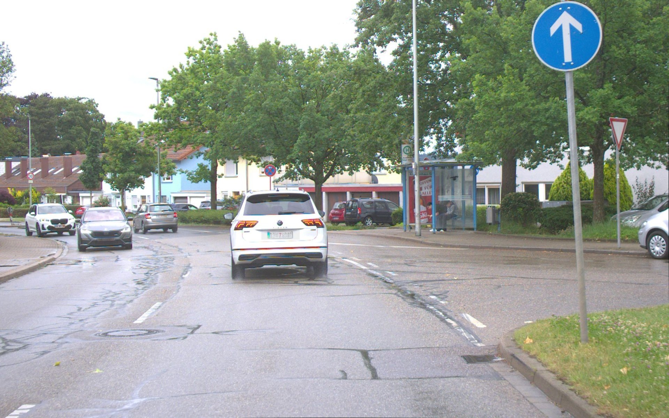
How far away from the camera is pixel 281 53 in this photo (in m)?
59.2

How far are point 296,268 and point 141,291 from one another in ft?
9.58

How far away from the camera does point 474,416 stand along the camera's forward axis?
796cm

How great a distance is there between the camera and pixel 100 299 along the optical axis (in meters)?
18.8

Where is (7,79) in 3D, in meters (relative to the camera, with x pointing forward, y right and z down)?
(71.00, -19.33, -7.37)

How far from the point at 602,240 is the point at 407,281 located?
12.4 metres

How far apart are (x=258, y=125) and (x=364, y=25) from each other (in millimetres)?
13634

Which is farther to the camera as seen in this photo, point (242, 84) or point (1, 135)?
point (1, 135)

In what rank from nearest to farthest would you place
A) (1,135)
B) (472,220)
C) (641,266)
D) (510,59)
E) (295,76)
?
(641,266) < (510,59) < (472,220) < (295,76) < (1,135)

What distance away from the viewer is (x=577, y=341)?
10.4 meters

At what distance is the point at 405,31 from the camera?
128ft

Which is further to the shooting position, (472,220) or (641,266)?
(472,220)

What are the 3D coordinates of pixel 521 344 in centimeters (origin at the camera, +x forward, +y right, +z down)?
(1102, 175, 128)

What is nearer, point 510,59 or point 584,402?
point 584,402

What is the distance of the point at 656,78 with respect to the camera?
35.3 meters

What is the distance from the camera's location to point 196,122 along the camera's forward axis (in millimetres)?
72119

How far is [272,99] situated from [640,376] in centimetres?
4925

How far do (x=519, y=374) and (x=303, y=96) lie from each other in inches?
1839

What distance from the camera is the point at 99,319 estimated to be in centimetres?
1533

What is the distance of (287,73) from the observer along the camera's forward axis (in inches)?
2334

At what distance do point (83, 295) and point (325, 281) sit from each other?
417 centimetres

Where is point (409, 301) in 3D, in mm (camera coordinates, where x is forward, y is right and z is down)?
(16660, 1079, 1348)

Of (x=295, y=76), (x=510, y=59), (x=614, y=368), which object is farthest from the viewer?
(x=295, y=76)
